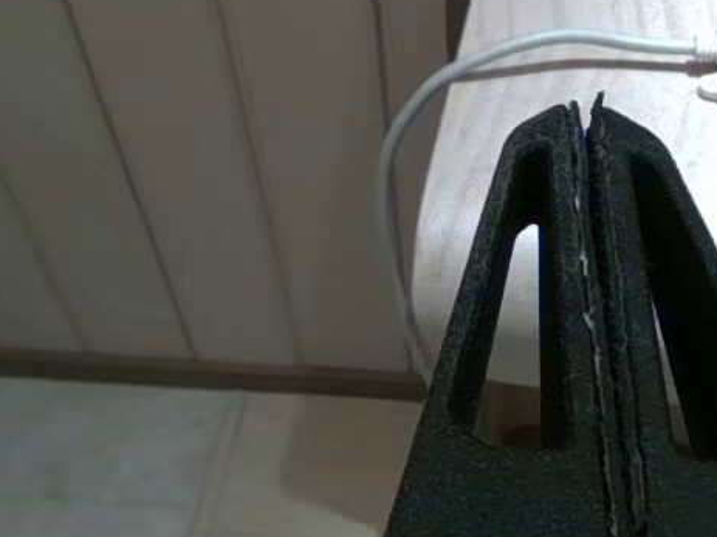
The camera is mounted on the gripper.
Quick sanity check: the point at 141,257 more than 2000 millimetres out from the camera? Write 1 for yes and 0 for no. 0
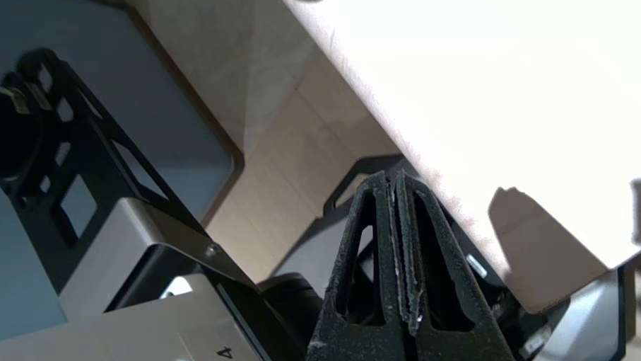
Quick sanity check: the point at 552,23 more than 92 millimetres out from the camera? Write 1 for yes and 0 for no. 1
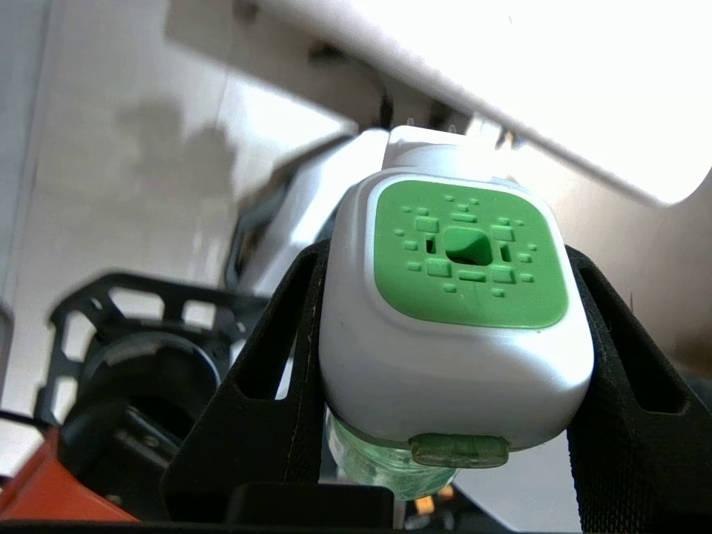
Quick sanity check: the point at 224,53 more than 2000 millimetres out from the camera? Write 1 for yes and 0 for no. 0
